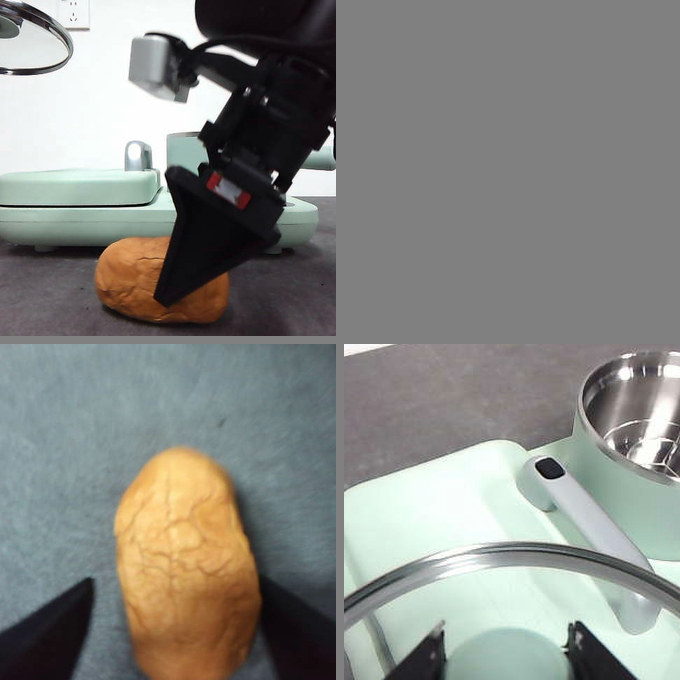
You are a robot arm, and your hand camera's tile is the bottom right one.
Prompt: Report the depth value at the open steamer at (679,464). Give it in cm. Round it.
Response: 44 centimeters

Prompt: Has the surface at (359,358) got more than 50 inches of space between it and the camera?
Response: Nope

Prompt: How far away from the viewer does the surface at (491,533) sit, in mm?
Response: 356 millimeters

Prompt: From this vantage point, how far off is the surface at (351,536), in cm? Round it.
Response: 35 centimeters

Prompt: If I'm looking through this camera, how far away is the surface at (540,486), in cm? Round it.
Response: 35 centimeters

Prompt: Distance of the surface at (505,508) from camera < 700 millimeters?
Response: Yep

